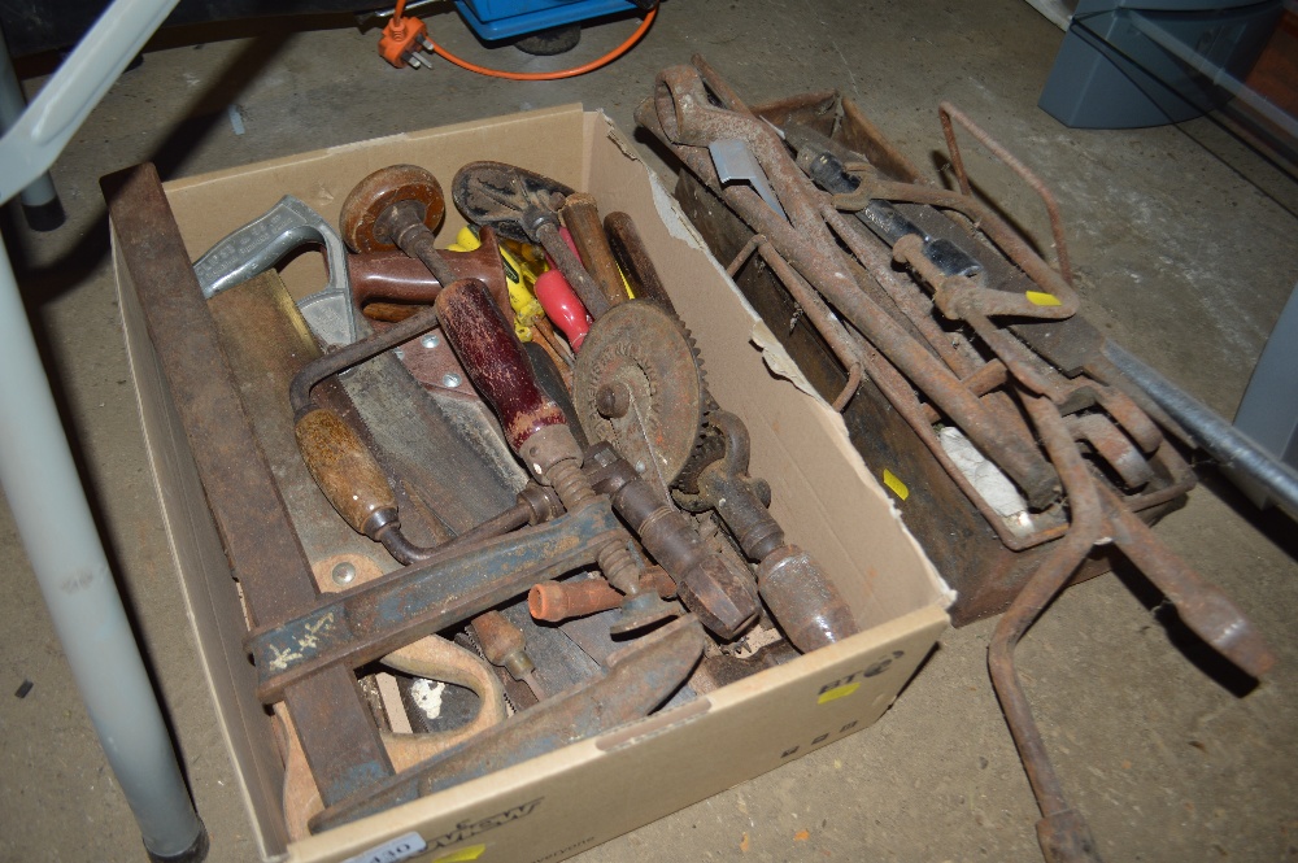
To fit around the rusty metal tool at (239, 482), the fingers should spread 39 mm.
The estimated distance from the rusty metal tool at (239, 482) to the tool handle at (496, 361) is 177 mm.
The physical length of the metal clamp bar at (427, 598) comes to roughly 229 mm.
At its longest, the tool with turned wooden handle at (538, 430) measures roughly 255 mm.
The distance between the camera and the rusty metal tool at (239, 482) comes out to 778 mm.
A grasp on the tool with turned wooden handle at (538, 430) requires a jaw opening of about 38 mm.
